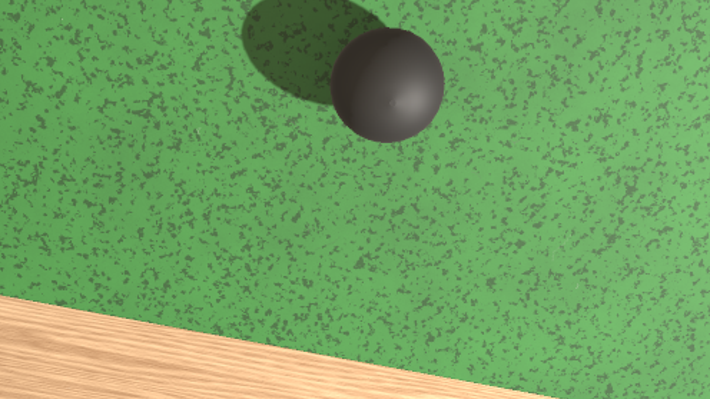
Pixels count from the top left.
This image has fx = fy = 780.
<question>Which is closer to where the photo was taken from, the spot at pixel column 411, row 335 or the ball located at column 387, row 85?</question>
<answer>the ball located at column 387, row 85</answer>
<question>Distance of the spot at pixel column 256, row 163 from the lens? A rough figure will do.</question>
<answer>40 cm</answer>
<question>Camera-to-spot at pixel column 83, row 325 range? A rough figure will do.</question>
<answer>135 cm</answer>
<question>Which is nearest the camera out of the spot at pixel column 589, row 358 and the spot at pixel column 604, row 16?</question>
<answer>the spot at pixel column 604, row 16</answer>
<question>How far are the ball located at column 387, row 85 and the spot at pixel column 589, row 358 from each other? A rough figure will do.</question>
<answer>23 cm</answer>
